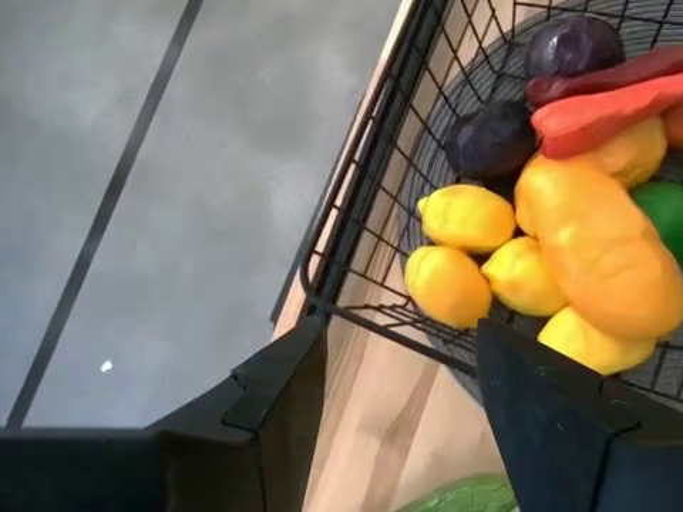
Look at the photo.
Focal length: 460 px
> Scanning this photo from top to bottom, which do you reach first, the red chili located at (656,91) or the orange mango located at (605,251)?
the red chili
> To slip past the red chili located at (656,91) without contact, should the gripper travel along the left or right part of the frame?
left
